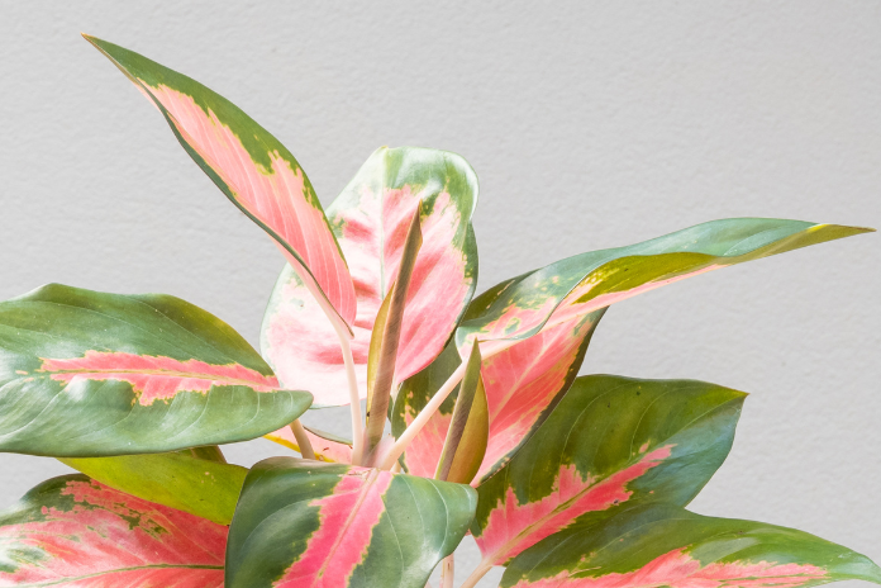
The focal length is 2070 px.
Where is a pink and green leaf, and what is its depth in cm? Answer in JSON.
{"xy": [634, 273], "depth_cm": 61.0}
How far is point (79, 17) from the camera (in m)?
0.94
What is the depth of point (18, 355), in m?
0.60
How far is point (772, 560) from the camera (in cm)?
62.5
